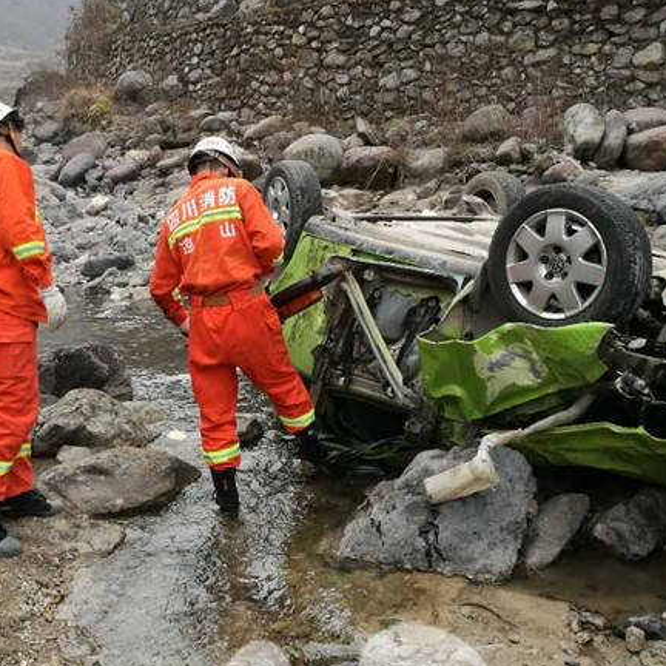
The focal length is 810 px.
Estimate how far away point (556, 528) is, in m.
3.125
